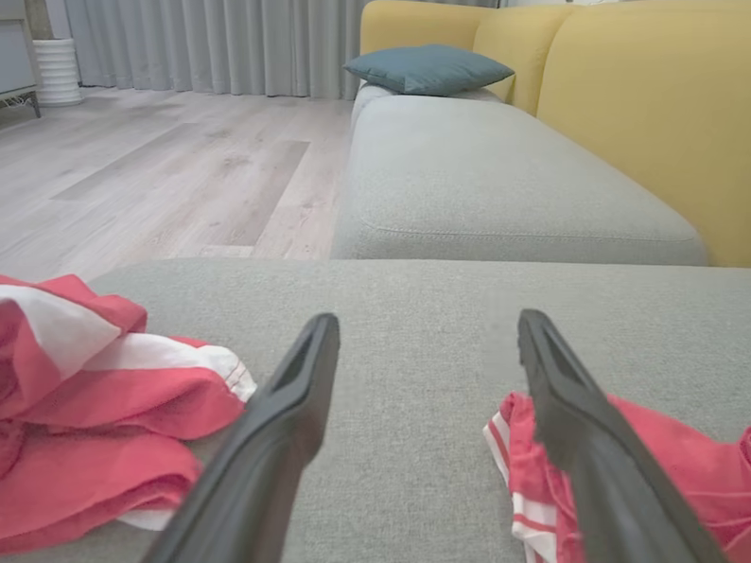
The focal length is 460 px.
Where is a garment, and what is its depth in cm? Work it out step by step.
Location: (11, 411)
Edges: (9, 278), (53, 543)
Size in the image = sqrt((53 - 9)**2 + (543 - 278)**2) = 269 px
Real size ~ 11.6 cm
Depth = focal length * real size / size in the image = 460 * 11.6 / 269 = 19.8 cm
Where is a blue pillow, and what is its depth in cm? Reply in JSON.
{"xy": [419, 70], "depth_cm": 159.9}
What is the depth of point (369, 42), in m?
2.636
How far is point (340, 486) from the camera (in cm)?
23.0
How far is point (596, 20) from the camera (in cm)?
121.8
